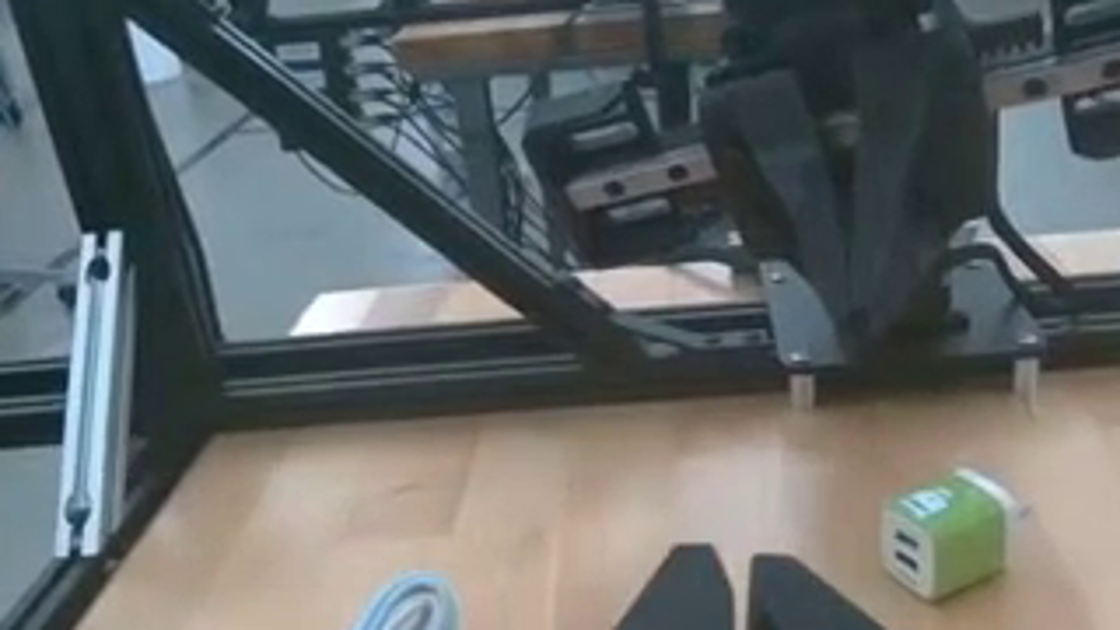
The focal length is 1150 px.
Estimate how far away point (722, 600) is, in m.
0.091
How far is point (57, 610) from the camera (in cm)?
44.3
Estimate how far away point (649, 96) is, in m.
0.335
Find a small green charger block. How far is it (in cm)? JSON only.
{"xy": [943, 523], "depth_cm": 39.9}
